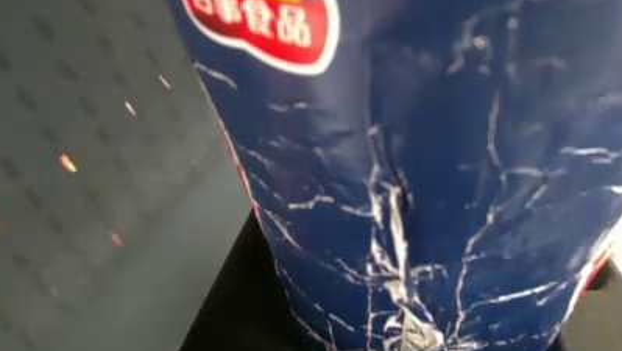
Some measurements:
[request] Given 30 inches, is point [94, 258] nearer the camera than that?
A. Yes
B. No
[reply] A
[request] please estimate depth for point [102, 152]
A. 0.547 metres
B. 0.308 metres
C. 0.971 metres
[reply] B
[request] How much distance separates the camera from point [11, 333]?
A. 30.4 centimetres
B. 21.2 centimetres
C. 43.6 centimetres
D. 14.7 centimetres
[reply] A
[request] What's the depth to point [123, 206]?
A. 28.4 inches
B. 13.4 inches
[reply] B
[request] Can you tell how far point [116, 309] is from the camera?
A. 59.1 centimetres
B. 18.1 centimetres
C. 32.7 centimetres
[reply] C
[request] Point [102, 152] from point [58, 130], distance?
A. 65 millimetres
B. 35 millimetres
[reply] B
